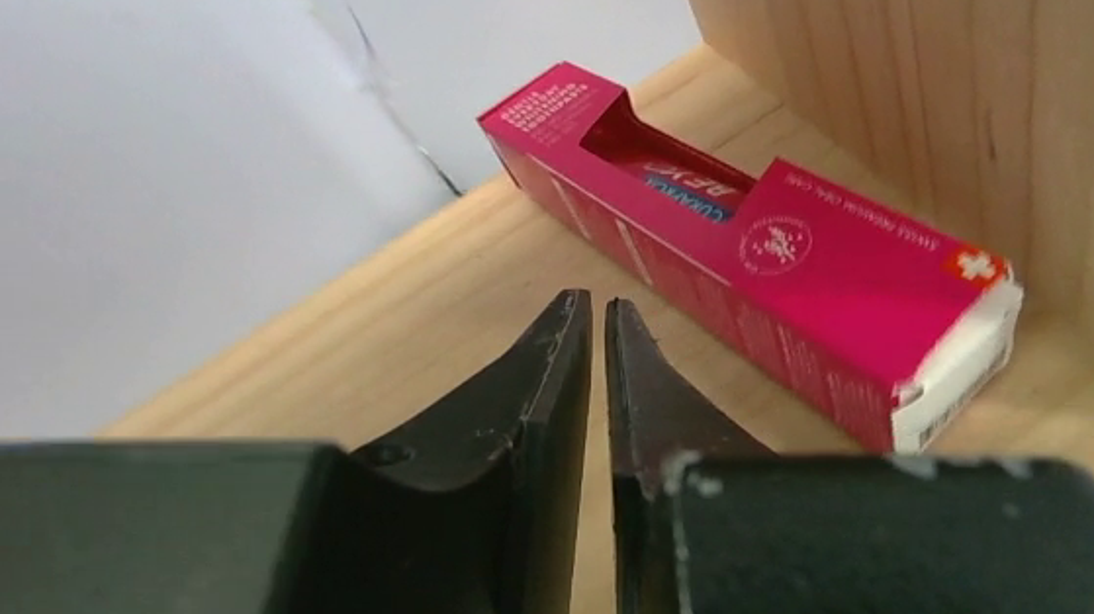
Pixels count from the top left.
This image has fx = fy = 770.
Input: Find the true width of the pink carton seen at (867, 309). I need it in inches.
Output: 1.9 inches.
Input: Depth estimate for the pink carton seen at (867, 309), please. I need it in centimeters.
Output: 15.1 centimeters.
